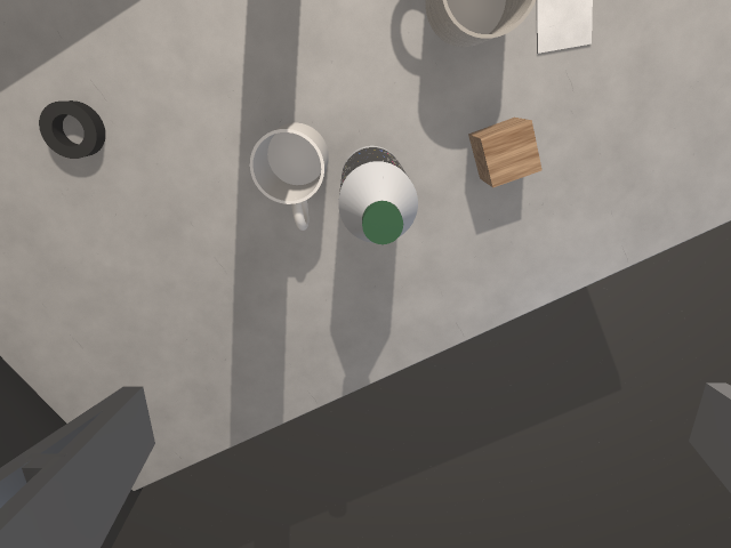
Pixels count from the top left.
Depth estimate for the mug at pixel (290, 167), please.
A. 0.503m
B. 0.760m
A. 0.503m
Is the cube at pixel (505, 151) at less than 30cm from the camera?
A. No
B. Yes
A. No
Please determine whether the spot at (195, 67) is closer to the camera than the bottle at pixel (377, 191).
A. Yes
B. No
B. No
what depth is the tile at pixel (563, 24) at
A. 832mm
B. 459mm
B. 459mm
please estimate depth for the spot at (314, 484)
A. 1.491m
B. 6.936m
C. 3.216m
A. 1.491m
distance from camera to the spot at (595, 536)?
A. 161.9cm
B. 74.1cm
A. 161.9cm
